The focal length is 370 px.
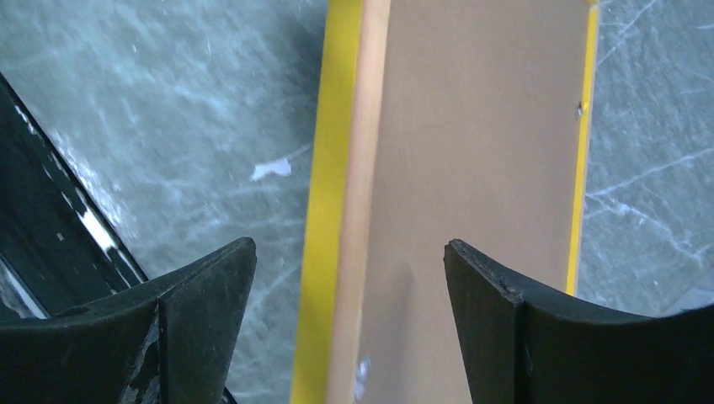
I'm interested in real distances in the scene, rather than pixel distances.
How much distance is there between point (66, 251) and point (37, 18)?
0.162m

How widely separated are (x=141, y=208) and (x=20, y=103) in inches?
4.04

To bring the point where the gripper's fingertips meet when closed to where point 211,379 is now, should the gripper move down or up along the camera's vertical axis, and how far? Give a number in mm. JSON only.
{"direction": "down", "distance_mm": 35}

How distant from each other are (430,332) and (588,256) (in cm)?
29.4

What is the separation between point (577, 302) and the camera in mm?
79

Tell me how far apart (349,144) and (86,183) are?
231 mm

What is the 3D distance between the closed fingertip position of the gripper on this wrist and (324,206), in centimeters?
2.1

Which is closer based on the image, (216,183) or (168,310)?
(168,310)

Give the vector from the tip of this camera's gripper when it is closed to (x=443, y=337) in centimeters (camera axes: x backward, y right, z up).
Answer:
(-4.7, 4.9, -5.5)

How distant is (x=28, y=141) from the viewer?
249 mm

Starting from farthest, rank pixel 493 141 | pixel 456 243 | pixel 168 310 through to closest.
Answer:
pixel 493 141
pixel 456 243
pixel 168 310

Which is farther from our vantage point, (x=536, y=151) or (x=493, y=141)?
(x=536, y=151)

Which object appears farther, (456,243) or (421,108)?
(421,108)

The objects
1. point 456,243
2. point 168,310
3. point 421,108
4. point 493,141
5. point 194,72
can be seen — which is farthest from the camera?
point 194,72

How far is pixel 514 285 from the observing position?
0.091m

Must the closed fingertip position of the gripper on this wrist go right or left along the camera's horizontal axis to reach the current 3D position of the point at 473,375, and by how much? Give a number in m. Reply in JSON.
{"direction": "right", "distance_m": 0.039}

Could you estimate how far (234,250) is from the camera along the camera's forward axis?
0.128 metres

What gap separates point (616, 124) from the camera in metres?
0.404

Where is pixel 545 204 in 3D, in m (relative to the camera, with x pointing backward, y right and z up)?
(-0.296, 0.148, -0.004)

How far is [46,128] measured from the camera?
252 mm

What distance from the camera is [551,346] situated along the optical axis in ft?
0.215

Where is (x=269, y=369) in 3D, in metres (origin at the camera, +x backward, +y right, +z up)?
(-0.299, -0.077, -0.139)

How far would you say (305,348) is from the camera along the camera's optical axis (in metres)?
0.140

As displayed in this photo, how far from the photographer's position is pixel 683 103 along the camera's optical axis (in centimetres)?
43.3

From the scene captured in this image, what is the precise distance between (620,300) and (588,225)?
3.87 inches

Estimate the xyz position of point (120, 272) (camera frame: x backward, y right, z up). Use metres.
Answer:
(-0.266, -0.178, -0.053)

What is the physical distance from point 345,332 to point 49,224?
0.244 metres
